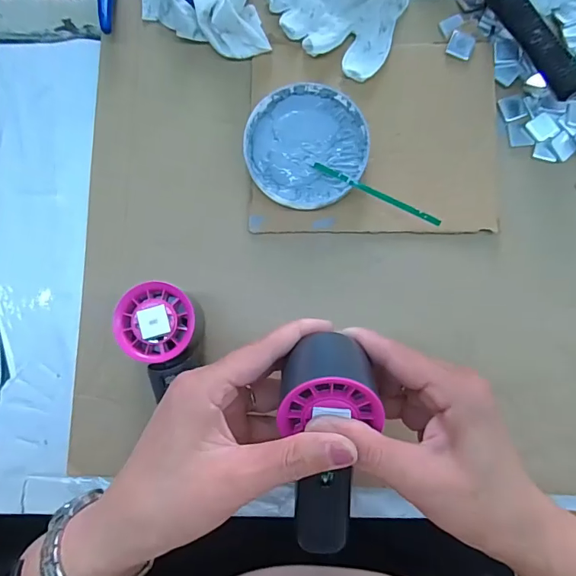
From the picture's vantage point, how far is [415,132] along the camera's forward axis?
0.381m

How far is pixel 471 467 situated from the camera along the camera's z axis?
8.77 inches

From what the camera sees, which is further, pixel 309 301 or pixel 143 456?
pixel 309 301

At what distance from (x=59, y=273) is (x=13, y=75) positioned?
0.185 m

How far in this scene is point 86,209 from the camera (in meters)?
0.378

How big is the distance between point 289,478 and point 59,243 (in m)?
0.279

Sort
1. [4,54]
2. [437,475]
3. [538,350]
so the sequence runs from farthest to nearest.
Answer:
1. [4,54]
2. [538,350]
3. [437,475]

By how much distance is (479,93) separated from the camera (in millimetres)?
377

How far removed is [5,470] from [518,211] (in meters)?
0.466

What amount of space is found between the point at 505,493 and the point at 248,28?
378 mm

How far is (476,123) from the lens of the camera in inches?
14.81

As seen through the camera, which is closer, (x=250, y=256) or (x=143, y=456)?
(x=143, y=456)

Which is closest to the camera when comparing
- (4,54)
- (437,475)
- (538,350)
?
(437,475)

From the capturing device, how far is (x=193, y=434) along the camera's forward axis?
0.225 meters

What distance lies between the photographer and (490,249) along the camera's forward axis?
365 mm

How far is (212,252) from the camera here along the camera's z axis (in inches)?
14.67

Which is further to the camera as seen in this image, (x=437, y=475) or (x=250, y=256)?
(x=250, y=256)

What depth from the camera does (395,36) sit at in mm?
386

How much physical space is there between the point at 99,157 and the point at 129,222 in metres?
0.064

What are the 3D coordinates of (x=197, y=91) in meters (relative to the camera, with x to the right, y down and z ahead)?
(-0.079, -0.172, 0.388)

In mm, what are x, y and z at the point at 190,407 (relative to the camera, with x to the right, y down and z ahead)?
(-50, 62, 231)

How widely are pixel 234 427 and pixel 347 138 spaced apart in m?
0.249

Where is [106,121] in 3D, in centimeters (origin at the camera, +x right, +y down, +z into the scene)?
(-15.7, -14.4, 38.4)
